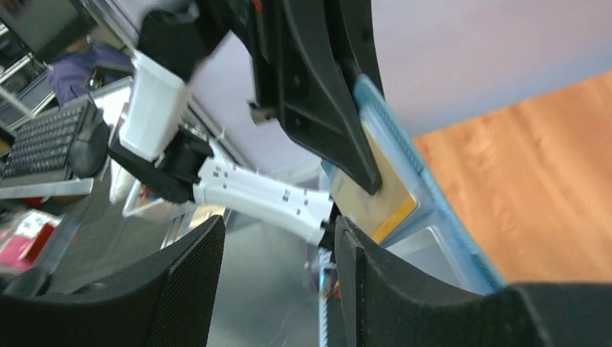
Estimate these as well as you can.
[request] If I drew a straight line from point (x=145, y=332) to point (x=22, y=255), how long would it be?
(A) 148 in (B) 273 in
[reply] A
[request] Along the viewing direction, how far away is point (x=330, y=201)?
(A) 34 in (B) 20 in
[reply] B
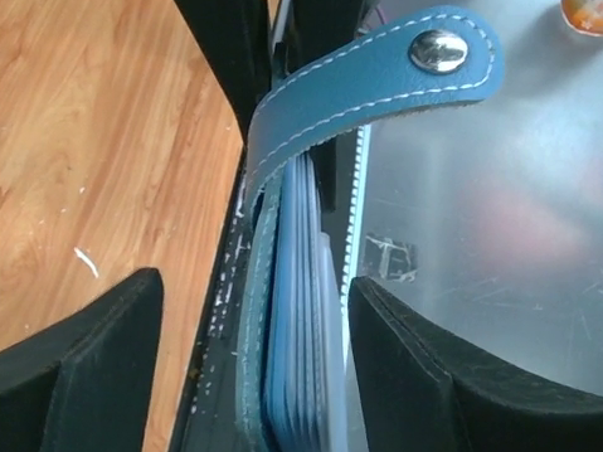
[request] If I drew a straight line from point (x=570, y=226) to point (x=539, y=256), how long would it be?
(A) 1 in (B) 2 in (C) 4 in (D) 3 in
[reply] D
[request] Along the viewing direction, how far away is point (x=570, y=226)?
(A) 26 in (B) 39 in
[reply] A
